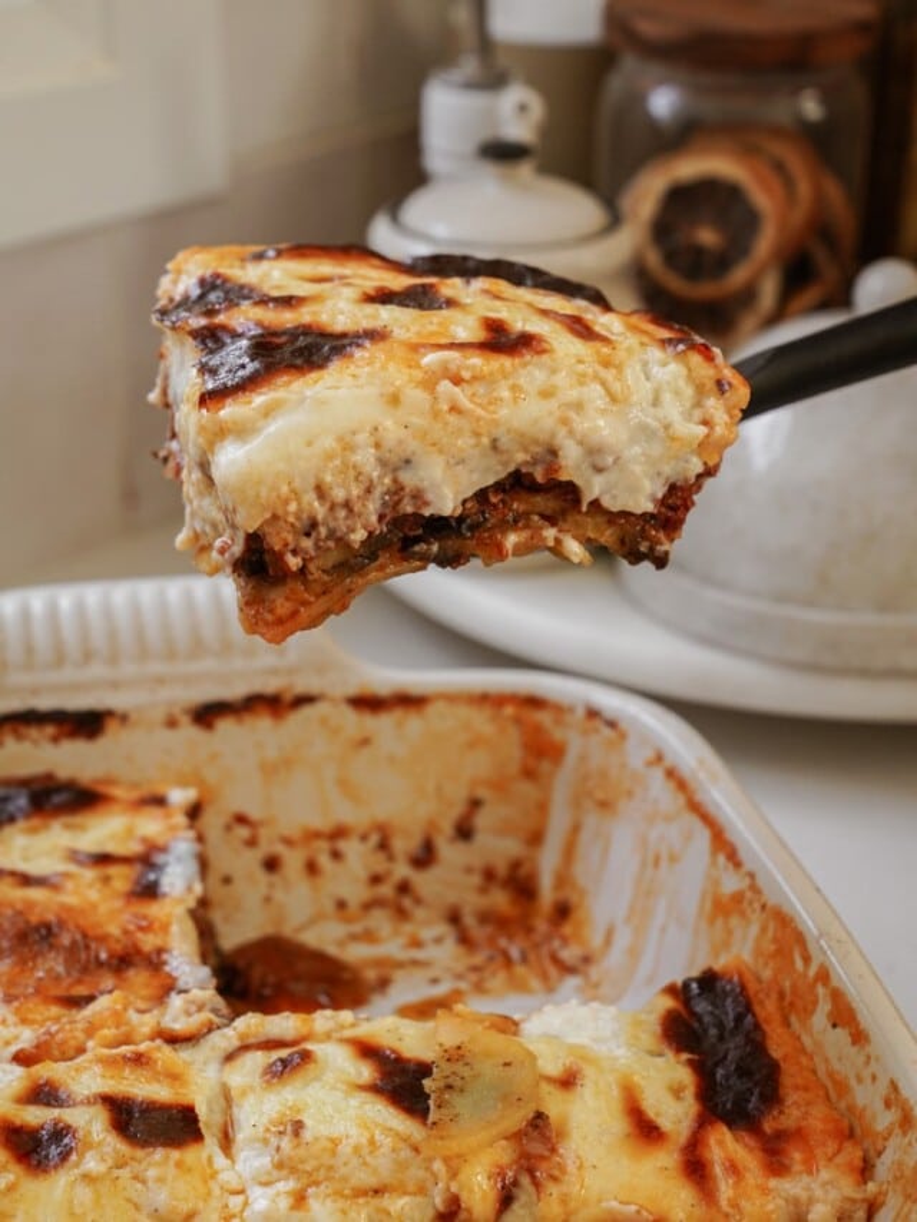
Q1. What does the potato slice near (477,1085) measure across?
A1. 2.7cm

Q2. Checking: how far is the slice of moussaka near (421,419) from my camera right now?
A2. 47.8cm

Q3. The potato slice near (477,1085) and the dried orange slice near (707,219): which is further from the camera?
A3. the dried orange slice

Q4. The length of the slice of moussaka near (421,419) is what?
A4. 11.2cm

